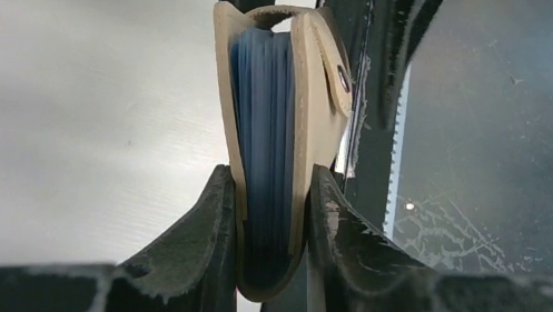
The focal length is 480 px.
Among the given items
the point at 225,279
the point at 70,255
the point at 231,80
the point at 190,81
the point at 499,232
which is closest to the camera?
the point at 225,279

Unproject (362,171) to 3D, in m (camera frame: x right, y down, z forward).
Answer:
(0.087, 0.015, 0.490)

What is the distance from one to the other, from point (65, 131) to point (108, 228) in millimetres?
82

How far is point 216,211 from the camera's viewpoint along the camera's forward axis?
0.348 feet

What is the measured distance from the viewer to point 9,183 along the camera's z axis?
348 mm

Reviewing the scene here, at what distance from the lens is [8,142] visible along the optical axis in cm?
35.1

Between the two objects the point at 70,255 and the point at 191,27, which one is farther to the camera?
the point at 191,27

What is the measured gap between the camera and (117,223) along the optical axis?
37.9 cm

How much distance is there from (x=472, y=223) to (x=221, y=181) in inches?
19.46

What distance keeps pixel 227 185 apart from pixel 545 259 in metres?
0.60

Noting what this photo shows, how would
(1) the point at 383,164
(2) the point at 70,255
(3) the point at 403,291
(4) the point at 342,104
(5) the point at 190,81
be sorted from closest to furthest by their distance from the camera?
(3) the point at 403,291 → (4) the point at 342,104 → (2) the point at 70,255 → (5) the point at 190,81 → (1) the point at 383,164

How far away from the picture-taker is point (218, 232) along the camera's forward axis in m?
0.10

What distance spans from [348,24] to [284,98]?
416mm

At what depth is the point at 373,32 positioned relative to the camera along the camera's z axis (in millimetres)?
526

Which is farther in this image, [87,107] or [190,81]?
[190,81]

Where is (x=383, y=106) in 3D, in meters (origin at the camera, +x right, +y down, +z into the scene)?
(0.039, -0.018, 0.175)

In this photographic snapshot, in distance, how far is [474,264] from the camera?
0.54 meters

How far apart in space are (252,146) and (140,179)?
0.939 feet

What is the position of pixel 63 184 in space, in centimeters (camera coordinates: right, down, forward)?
(-16.0, 2.1, 36.5)

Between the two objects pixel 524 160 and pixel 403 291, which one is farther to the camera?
pixel 524 160

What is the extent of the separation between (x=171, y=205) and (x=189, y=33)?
154mm

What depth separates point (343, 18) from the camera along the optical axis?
51.1 cm

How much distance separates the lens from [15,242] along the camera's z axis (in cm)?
34.6
